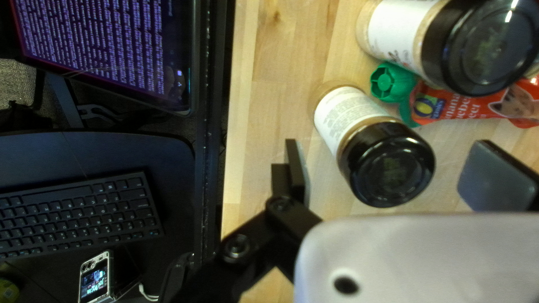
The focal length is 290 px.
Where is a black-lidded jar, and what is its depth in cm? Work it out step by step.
Pixel: (384, 156)
Edges: (342, 175), (390, 115)
Apparent span = √((390 - 342)² + (175 - 115)²) = 77 px
Real span ≈ 4.2 cm
Depth = focal length · real span / apparent span = 290 · 4.2 / 77 = 15.8 cm
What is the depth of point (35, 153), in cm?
45.3
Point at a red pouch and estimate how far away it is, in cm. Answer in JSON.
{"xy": [436, 104], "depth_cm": 22.8}
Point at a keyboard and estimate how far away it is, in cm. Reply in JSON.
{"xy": [92, 213], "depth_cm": 48.5}
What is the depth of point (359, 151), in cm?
14.8
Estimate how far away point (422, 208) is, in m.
0.31
